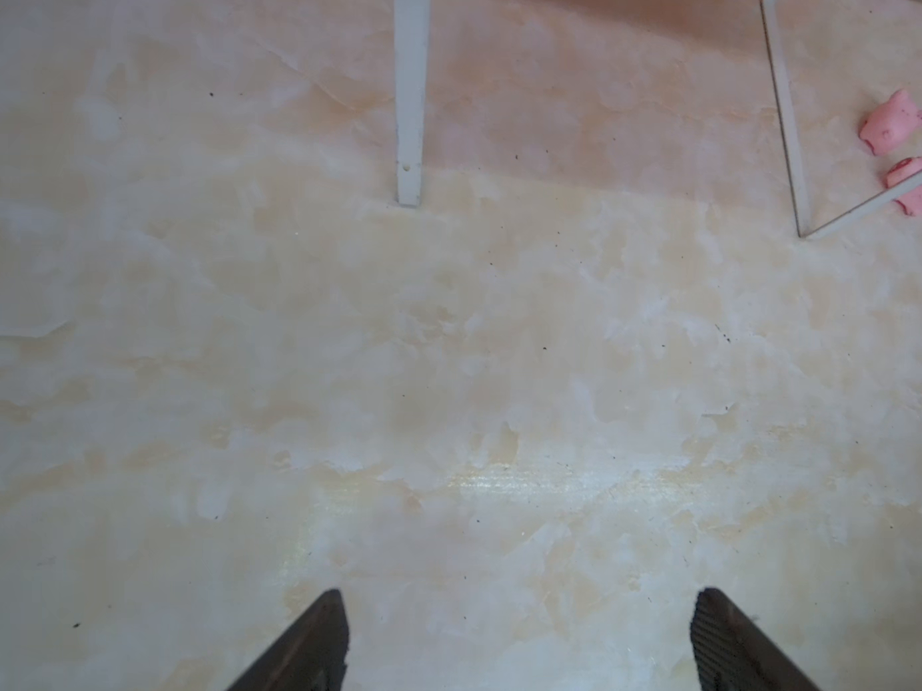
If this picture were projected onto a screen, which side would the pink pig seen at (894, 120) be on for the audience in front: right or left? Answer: right
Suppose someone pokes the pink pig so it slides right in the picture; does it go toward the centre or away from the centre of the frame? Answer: away from the centre
